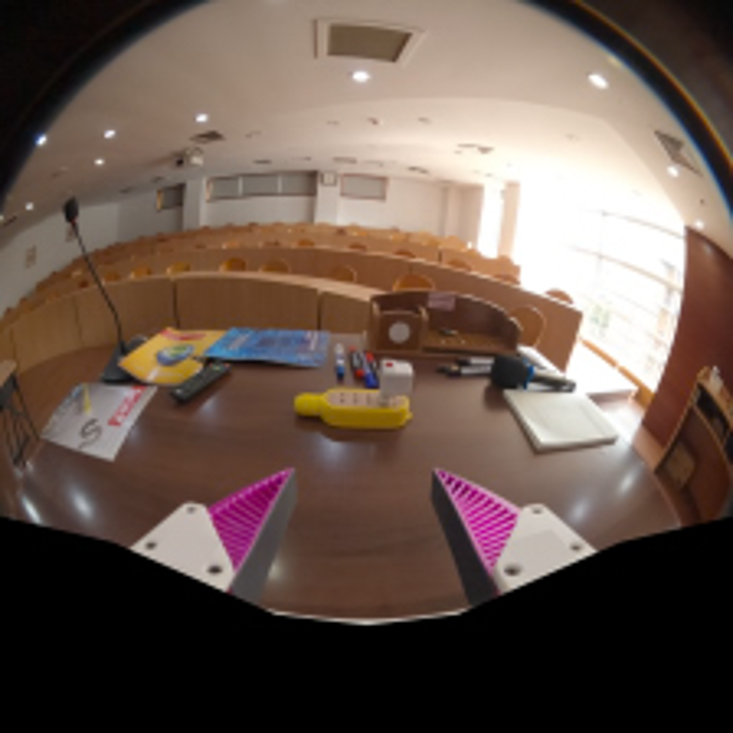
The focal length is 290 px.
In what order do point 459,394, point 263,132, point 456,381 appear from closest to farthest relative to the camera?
1. point 459,394
2. point 456,381
3. point 263,132

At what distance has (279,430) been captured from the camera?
41.3cm

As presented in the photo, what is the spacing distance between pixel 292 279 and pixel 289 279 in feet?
0.092

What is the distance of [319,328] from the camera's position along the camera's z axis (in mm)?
1988

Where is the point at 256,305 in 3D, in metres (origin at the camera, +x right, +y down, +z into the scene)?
(-0.883, -0.477, 2.151)

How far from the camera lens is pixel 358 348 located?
69.4 cm

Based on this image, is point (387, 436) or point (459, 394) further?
point (459, 394)

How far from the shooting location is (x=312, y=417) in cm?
44.9

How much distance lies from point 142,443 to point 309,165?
253.37 inches

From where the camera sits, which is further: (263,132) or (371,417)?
(263,132)

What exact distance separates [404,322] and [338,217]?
669.2 centimetres

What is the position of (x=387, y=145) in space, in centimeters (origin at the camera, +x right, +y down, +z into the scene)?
(30.9, -325.6, 329.9)

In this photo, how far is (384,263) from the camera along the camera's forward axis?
2.816 metres

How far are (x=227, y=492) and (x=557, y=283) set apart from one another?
221.97 inches

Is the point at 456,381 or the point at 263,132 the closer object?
the point at 456,381

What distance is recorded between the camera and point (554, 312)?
2.079m

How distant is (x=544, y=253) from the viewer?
4375mm

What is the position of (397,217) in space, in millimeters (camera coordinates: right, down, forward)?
(757, -3644, 6384)

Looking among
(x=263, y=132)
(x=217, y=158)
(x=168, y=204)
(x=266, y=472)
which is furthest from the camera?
(x=168, y=204)

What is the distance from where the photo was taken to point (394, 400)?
436 millimetres

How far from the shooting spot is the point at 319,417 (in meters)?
0.451

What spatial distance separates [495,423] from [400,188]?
7.162 m

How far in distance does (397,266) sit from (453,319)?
219.9 cm
